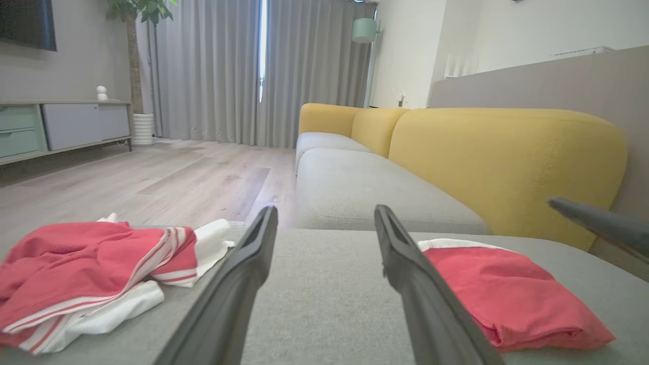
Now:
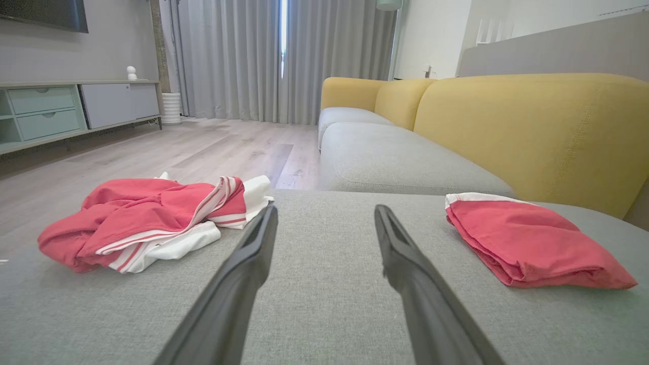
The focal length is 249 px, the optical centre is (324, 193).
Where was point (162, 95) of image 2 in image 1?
[134, 116]
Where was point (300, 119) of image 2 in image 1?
[278, 142]
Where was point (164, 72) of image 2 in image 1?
[137, 92]
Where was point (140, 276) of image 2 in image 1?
[58, 357]
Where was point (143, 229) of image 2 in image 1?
[67, 297]
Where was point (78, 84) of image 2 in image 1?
[40, 103]
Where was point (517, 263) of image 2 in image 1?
[493, 326]
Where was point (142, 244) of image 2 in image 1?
[63, 317]
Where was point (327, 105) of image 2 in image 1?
[304, 130]
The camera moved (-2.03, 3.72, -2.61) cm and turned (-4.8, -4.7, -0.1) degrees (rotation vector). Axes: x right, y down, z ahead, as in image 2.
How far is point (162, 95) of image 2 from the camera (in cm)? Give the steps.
Same point in image 1: (134, 116)
Lens distortion: small
Corrected for the turn = (134, 116) rotated by (4.8, 4.7, 0.1) degrees = (160, 97)
Parallax in x = 160 − 162 = -2 px, too small to triangulate
Depth ≈ 272.3 cm
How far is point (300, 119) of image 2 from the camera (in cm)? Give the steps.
Same point in image 1: (278, 142)
Lens distortion: small
Corrected for the turn = (278, 142) rotated by (4.8, 4.7, 0.1) degrees = (298, 121)
Parallax in x = 298 − 300 = -2 px, too small to triangulate
Depth ≈ 372.2 cm
